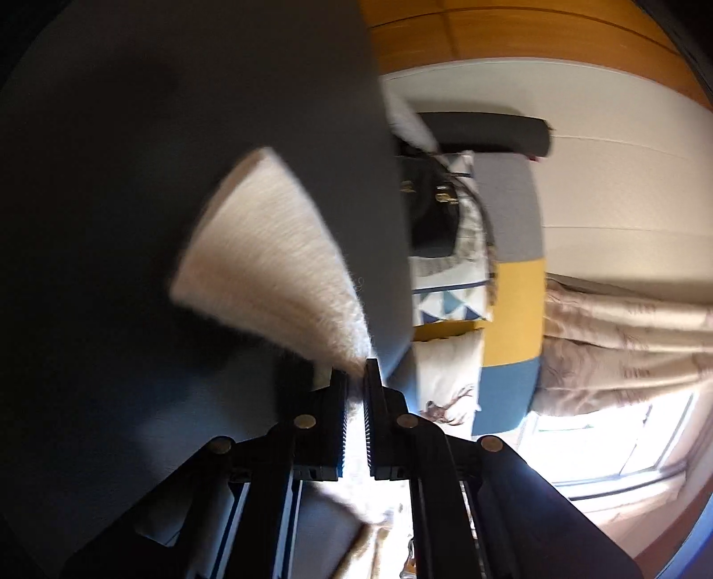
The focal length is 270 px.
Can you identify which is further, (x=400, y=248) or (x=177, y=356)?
(x=400, y=248)

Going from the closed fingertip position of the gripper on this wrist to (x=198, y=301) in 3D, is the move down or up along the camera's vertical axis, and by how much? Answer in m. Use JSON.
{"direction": "up", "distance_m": 0.033}

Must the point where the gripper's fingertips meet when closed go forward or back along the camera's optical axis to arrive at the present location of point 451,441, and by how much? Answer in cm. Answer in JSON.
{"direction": "back", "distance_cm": 6.3}

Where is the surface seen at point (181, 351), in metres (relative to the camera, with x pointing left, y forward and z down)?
(0.064, 0.087, 0.020)

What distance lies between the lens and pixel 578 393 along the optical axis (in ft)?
2.437

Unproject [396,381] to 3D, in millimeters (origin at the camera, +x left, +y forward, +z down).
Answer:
(-54, 320, 103)

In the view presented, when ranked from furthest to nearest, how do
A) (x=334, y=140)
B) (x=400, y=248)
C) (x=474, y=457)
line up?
(x=400, y=248)
(x=334, y=140)
(x=474, y=457)

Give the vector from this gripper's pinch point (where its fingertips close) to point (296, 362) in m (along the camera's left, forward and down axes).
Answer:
(0.030, 0.013, 0.001)

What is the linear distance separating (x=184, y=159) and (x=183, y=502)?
0.117 meters

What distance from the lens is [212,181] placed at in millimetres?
99

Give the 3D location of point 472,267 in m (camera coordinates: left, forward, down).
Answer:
(-0.327, 0.691, -0.080)

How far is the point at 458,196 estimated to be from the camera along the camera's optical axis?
0.643m

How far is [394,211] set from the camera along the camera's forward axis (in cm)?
30.9

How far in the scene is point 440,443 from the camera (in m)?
0.063

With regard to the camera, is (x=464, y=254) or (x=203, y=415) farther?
(x=464, y=254)

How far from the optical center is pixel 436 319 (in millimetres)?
762

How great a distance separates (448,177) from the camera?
623mm

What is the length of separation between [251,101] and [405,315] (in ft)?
0.923

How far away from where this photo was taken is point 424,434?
69 mm

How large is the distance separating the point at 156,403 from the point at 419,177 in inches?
26.03

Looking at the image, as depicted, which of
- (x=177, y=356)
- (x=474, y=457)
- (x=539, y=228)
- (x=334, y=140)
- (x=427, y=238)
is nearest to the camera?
(x=474, y=457)

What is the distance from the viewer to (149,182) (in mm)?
73

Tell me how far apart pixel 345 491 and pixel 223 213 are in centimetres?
20.5

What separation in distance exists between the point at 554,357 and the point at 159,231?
119.8cm

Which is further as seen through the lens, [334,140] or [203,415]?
[334,140]

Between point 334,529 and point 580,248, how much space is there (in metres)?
1.200

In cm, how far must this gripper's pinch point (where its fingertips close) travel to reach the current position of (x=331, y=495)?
12.2
